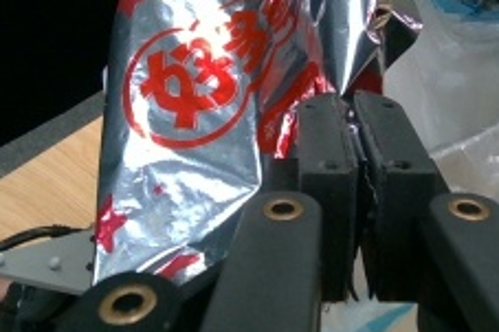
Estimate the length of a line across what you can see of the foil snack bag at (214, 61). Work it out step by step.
Actual span ≈ 7.5 cm
Endpoints: (109, 67), (373, 54)
Apparent span = sqrt((373 - 109)^2 + (67 - 54)^2) = 264 px
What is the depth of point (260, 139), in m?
0.13
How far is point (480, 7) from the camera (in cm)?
25.6
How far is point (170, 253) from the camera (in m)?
0.11
